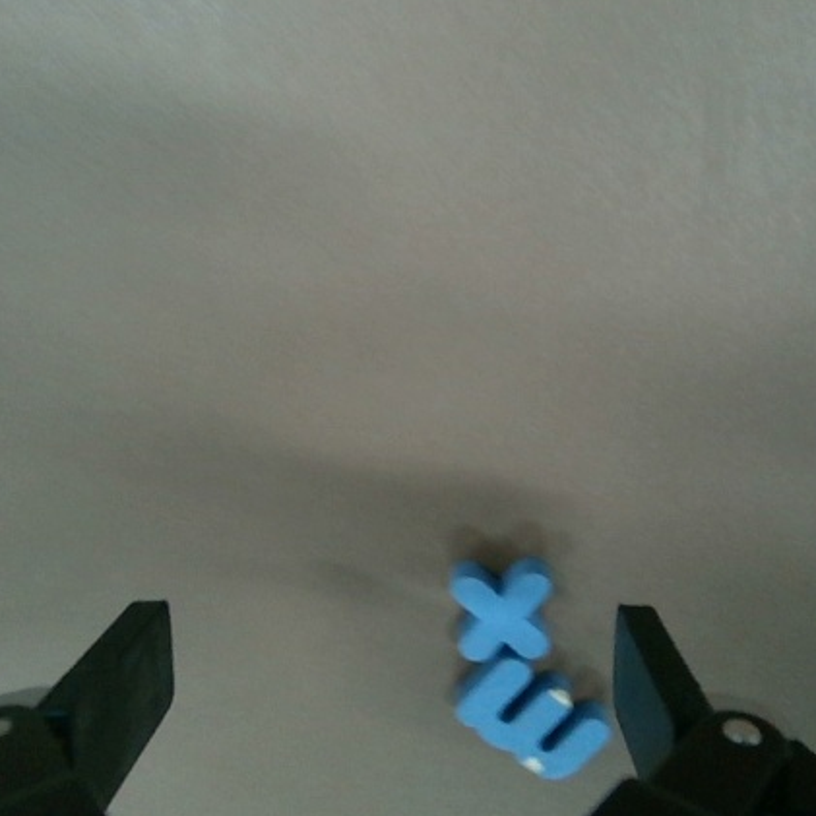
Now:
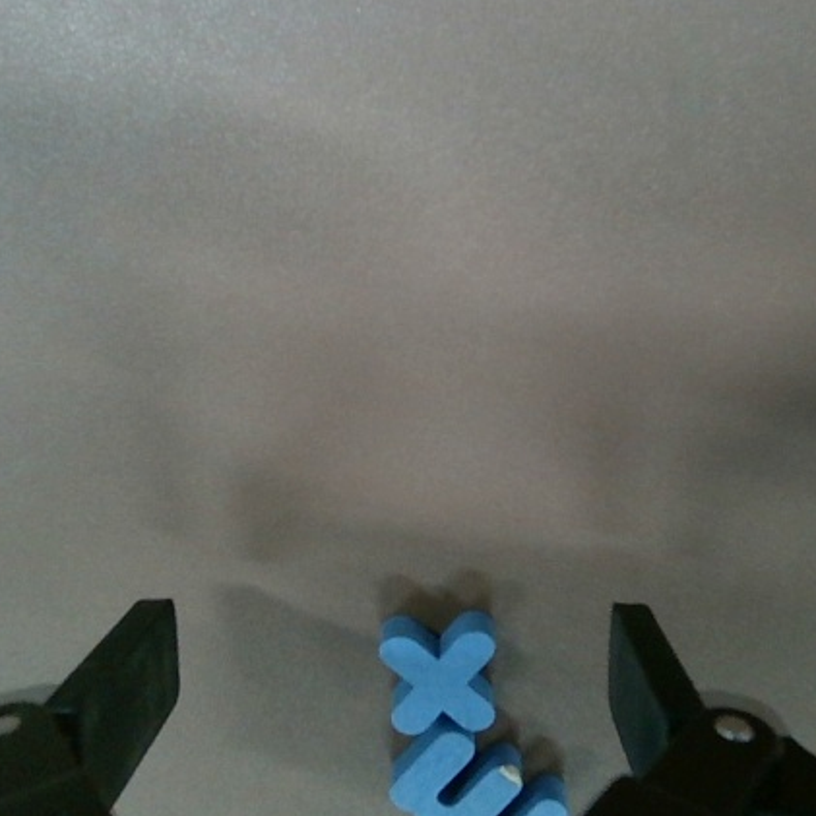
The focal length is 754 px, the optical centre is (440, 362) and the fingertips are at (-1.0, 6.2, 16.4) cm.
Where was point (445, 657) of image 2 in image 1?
[507, 595]
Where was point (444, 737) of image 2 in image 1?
[505, 664]
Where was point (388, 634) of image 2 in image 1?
[456, 575]
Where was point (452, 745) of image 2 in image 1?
[511, 671]
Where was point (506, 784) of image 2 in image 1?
[557, 705]
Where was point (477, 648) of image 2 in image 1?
[535, 588]
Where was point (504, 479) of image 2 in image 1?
[558, 446]
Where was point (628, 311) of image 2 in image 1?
[667, 302]
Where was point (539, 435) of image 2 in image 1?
[588, 408]
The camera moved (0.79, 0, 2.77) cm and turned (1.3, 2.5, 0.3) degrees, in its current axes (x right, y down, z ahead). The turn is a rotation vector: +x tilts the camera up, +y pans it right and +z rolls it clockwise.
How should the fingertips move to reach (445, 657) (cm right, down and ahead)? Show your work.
Match in image 1: (507, 595)
Lens distortion: small
Corrected for the turn = (507, 595) rotated by (-1.3, -2.5, -0.3) degrees = (476, 613)
Disparity in y = 613 - 657 = -44 px
Pixels from centre = 613 - 362 = 251 px
Depth = (focal length * move down - pixels from centre * move ahead) / disparity = (754 * 0 - 251 * 2.77) / (-44) = (0 - 695.27) / (-44) = -695.27 / (-44) = 15.8 cm
Right of the camera = (x - centre x) * depth / focal length = (445 - 440) * 15.8 / 754 = 0.1 cm
Down from the camera = (y - centre y) * depth / focal length = (657 - 362) * 15.8 / 754 = 6.2 cm
Offset = (right, down, depth) - fingertips = (0.1, 6.2, 15.8) - (-1.0, 6.2, 16.4) = (1.1, 0.0, -0.6) cm
Would the fingertips close on that exact spot? yes
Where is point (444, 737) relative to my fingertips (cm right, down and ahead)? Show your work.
Match in image 1: (505, 664)
Lens distortion: small
Corrected for the turn = (505, 664) rotated by (-1.3, -2.5, -0.3) degrees = (474, 683)
Disparity in y = 683 - 737 = -54 px
Pixels from centre = 683 - 362 = 321 px
Depth = (focal length * move down - pixels from centre * move ahead) / disparity = (754 * 0 - 321 * 2.77) / (-54) = (0 - 889.17) / (-54) = -889.17 / (-54) = 16.5 cm
Right of the camera = (x - centre x) * depth / focal length = (444 - 440) * 16.5 / 754 = 0.1 cm
Down from the camera = (y - centre y) * depth / focal length = (737 - 362) * 16.5 / 754 = 8.2 cm
Offset = (right, down, depth) - fingertips = (0.1, 8.2, 16.5) - (-1.0, 6.2, 16.4) = (1.1, 2.0, 0.1) cm
Would the fingertips close on that exact spot? no
